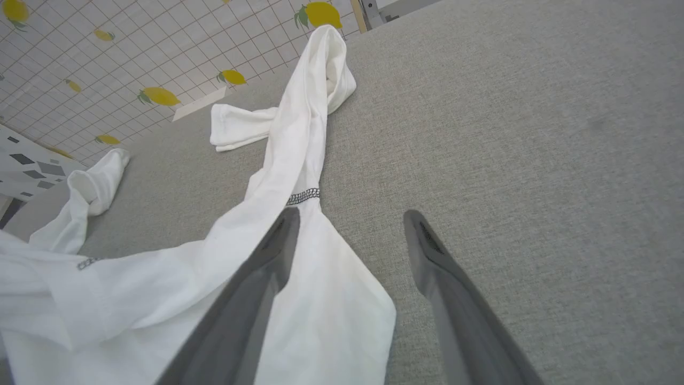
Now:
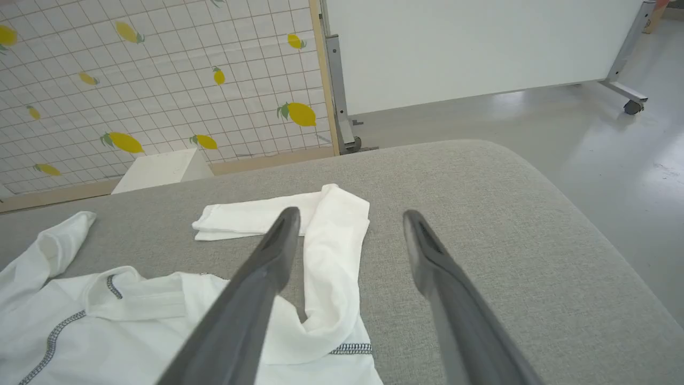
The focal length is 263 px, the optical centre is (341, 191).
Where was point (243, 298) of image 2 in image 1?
on the gripper
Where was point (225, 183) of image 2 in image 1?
[242, 92]
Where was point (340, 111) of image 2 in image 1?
[368, 4]
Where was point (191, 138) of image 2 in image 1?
[218, 76]
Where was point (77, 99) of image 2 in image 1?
[103, 61]
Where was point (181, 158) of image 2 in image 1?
[214, 99]
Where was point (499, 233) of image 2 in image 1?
[617, 61]
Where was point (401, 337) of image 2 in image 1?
[477, 212]
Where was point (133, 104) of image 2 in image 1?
[152, 51]
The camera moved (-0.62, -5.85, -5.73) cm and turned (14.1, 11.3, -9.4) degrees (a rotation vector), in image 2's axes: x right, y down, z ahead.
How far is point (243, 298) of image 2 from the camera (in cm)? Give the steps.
Match in image 1: it moves with the camera, so can't triangulate
Depth ≈ 6.6 cm
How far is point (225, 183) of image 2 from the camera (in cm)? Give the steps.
Match in image 1: (242, 92)
Lens distortion: small
With the camera's turn undone = (242, 92) rotated by (-14.1, -11.3, 9.4) degrees = (200, 136)
Shift in y = 136 − 183 = -47 px
Pixels from centre = 136 − 191 = -55 px
Depth = (focal length × move down − pixels from centre × move ahead) / shift = (263 × (-5.85) − (-55) × (-5.73)) / (-47) = (-1538.55 − 315.15) / (-47) = -1853.7 / (-47) = 39.4 cm
